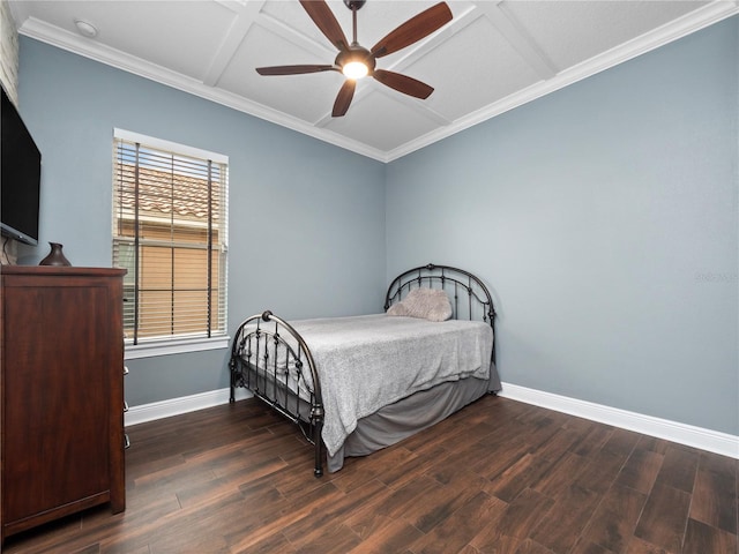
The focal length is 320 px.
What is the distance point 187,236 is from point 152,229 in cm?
26

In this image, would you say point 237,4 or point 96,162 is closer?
point 237,4

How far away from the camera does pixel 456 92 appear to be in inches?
117

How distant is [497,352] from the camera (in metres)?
3.20

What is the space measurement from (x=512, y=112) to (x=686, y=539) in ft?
10.6

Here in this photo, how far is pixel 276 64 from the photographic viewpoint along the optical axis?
8.39ft

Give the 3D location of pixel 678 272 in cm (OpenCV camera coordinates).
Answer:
(214, -3, 222)

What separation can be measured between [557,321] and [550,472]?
1338 mm

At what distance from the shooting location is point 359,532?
4.63 ft

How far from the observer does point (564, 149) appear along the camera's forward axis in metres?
2.79

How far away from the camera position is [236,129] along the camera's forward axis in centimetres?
307

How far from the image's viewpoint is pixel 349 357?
1986mm

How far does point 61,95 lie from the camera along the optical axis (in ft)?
7.47

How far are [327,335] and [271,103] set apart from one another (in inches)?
92.0

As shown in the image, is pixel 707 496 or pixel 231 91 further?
pixel 231 91

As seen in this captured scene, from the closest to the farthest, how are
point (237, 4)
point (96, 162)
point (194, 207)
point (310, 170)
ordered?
point (237, 4) → point (96, 162) → point (194, 207) → point (310, 170)

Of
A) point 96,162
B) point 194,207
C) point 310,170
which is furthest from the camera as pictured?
point 310,170

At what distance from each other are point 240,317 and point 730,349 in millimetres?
3651

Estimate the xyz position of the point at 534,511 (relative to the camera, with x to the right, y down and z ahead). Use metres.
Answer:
(0.79, 1.12, 1.54)

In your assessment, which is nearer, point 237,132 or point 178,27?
point 178,27

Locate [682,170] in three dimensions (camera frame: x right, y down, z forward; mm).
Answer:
(2170, -739, 2221)

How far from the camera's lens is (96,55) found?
2.38 metres

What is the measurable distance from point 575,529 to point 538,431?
100 cm
